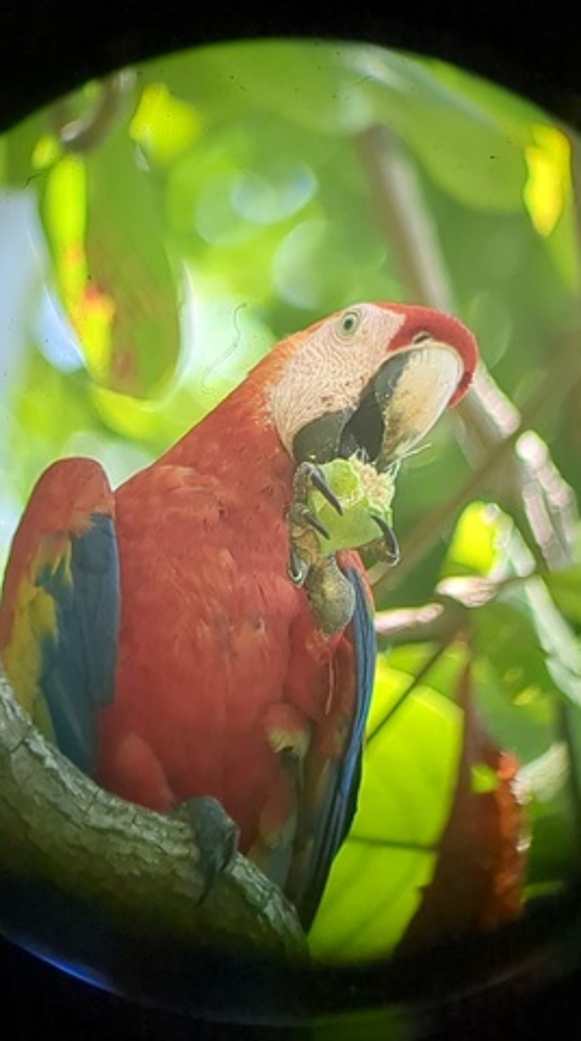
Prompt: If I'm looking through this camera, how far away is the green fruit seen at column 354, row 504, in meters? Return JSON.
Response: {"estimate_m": 1.501}

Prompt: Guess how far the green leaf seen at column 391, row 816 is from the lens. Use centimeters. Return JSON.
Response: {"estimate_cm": 151.1}

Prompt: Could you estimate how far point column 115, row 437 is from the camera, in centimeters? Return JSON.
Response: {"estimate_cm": 149.7}

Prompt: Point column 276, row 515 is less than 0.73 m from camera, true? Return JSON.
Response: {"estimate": false}

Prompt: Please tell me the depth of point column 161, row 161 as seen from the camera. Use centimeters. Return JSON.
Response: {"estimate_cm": 152.6}

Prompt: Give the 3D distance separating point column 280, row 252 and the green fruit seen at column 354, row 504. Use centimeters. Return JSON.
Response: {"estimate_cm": 16.6}

